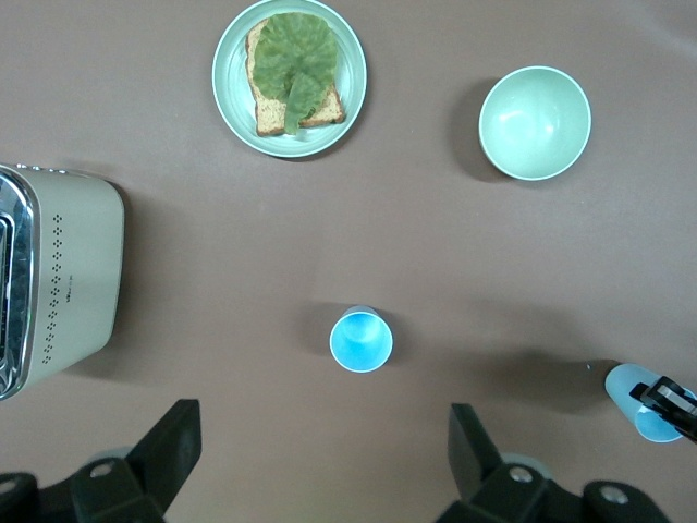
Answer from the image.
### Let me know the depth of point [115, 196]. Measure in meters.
Roughly 0.56 metres

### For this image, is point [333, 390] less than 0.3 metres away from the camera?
No

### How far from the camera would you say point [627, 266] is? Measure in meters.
Roughly 0.58 metres

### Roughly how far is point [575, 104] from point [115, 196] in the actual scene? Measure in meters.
Roughly 0.60 metres

